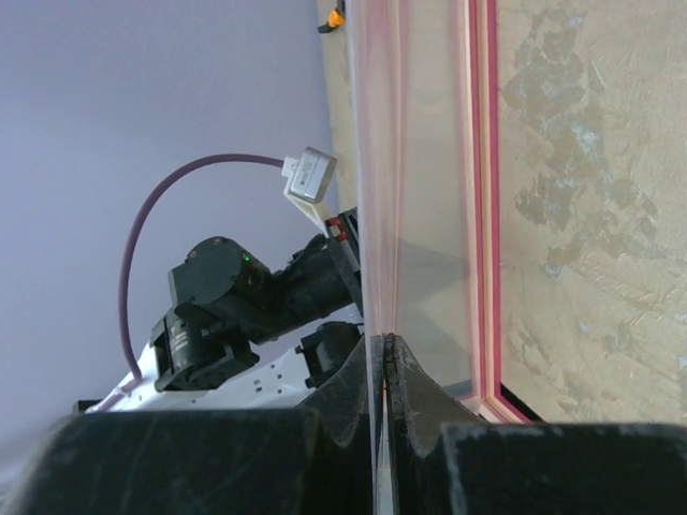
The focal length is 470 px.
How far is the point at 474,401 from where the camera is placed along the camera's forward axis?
456 mm

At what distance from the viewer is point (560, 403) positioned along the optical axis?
35.6 centimetres

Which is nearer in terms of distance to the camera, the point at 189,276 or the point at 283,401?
the point at 189,276

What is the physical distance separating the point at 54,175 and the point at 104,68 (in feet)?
0.56

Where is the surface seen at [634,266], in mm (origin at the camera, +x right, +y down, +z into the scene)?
(175, 5, 262)

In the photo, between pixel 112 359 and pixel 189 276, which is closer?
pixel 189 276

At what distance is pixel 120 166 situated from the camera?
740 mm

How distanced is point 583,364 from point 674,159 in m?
0.16

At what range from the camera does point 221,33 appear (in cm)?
72.2

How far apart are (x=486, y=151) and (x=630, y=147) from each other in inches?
5.41

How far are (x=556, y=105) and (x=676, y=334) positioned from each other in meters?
0.16

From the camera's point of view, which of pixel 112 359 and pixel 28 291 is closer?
pixel 28 291

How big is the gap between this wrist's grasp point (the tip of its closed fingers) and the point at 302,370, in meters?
0.46

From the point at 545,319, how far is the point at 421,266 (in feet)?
0.41

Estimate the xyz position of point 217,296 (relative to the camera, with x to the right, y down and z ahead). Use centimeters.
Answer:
(-9.3, 2.9, 35.8)

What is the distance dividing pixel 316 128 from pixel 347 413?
0.77 m

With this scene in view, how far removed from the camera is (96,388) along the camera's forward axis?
0.84 m

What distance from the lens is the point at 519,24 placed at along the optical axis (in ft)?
1.03

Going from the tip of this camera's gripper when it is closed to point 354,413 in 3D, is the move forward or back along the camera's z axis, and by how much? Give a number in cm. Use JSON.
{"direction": "back", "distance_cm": 6.6}

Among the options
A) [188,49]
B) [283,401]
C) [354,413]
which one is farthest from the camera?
[188,49]

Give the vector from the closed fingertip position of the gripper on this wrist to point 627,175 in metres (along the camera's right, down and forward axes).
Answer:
(0.151, -0.076, 0.107)

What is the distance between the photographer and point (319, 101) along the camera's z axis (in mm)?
794

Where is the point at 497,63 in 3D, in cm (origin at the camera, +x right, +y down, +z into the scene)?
(11.8, -14.8, 34.6)

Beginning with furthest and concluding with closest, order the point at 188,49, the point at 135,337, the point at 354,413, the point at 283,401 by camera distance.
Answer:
the point at 135,337 → the point at 188,49 → the point at 283,401 → the point at 354,413

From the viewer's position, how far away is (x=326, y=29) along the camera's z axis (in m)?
0.68

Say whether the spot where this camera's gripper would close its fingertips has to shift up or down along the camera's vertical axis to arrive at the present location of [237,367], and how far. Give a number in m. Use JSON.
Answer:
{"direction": "down", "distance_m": 0.071}

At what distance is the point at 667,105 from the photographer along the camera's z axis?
223 millimetres
